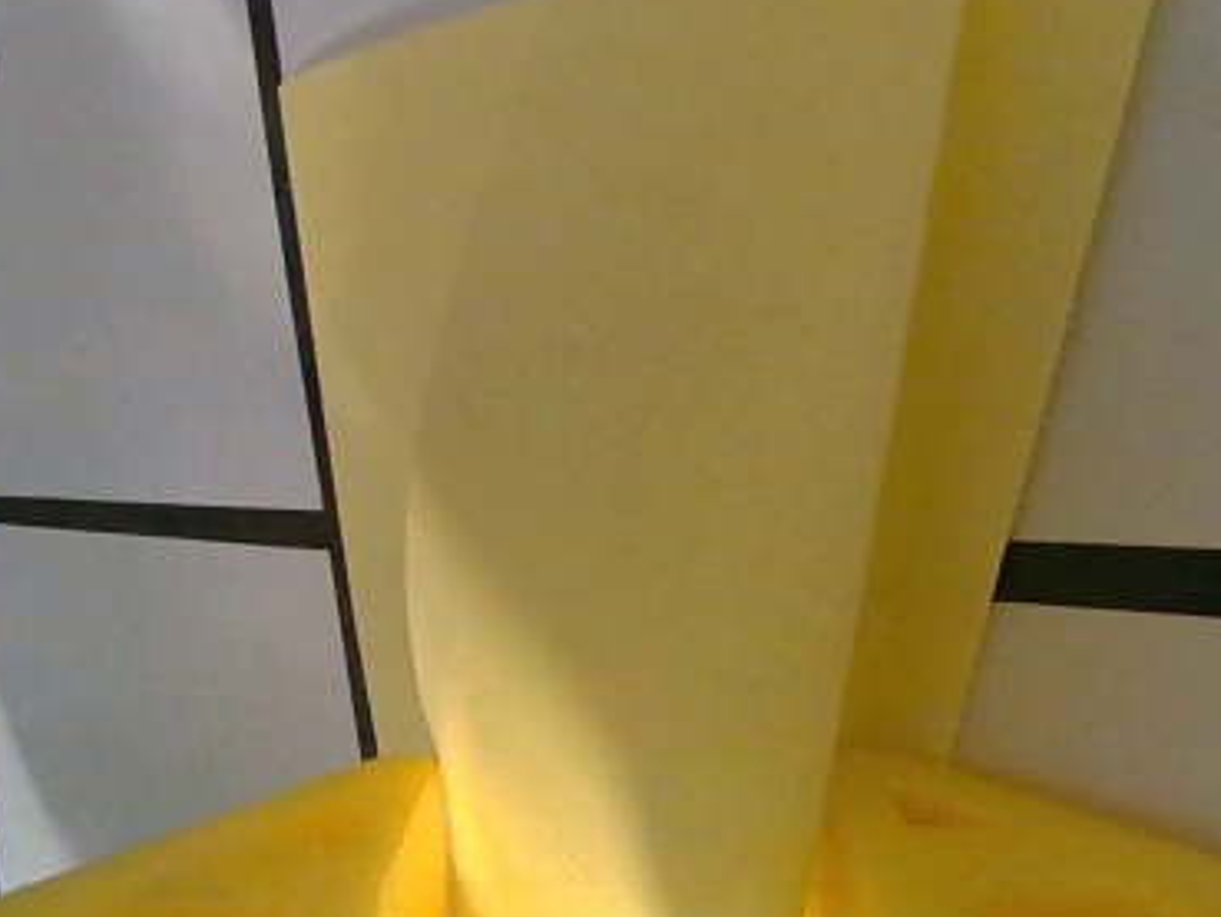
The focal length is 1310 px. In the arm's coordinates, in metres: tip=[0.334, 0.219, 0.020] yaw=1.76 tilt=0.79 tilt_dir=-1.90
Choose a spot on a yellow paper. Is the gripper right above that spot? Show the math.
Yellow paper: pixel (673, 339)
Going straight down, the gripper lands at: (629, 814)
Gap right in the picture ≈ 0.004 m
Gap up in the picture ≈ 0.035 m
Picture right, in the arm's axes = (cos(yaw), sin(yaw)) = (cos(1.76), sin(1.76)) = (-0.188, 0.982)
Picture up, in the arm's axes = (-sin(yaw), cos(yaw)) = (-0.982, -0.188)
Move = gap right · picture right + gap up · picture up = 0.004 · (-0.188, 0.982) + 0.035 · (-0.982, -0.188) = (-0.035, -0.003) m
Goal = tip + move = (0.334, 0.219) + (-0.035, -0.003) = (0.299, 0.216) m
Distance to move = √((-0.035)² + (-0.003)²) = 0.035 m
Lined up (within 0.02 m)? 0.035 ≥ 0.02, so no
